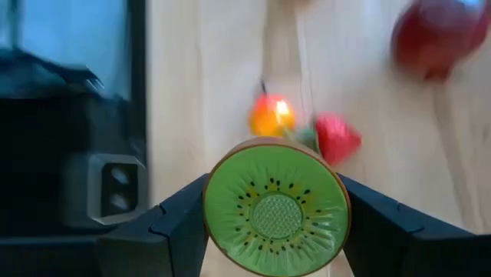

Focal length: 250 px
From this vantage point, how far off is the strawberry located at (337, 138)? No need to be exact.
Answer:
The z-distance from the camera to the strawberry located at (337, 138) is 0.15 m.
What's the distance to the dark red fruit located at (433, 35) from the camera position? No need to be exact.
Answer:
By my estimate, the dark red fruit located at (433, 35) is 0.13 m from the camera.
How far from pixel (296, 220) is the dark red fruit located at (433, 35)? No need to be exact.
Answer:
The dark red fruit located at (433, 35) and pixel (296, 220) are 0.13 m apart.
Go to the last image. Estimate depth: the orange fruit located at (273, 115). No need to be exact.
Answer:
The z-distance from the camera to the orange fruit located at (273, 115) is 0.16 m.
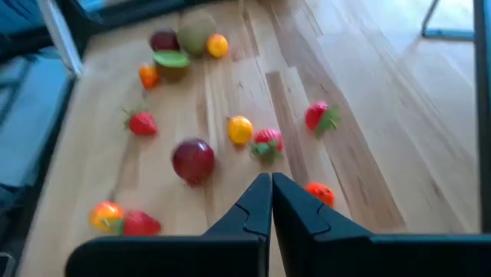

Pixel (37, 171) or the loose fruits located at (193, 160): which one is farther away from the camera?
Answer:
Ranking pixel (37, 171) and the loose fruits located at (193, 160) by depth, the farther comes out as pixel (37, 171).
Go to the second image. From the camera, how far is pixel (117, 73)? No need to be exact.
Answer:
From where the picture was taken, pixel (117, 73) is about 0.42 m away.
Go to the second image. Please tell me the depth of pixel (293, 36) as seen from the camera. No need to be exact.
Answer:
From where the picture was taken, pixel (293, 36) is about 0.38 m away.
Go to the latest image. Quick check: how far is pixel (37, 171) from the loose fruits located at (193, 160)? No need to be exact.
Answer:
The distance of pixel (37, 171) from the loose fruits located at (193, 160) is about 0.25 m.
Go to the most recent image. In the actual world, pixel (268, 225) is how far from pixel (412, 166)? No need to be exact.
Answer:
Straight-line distance, pixel (268, 225) to pixel (412, 166): 0.24 m.
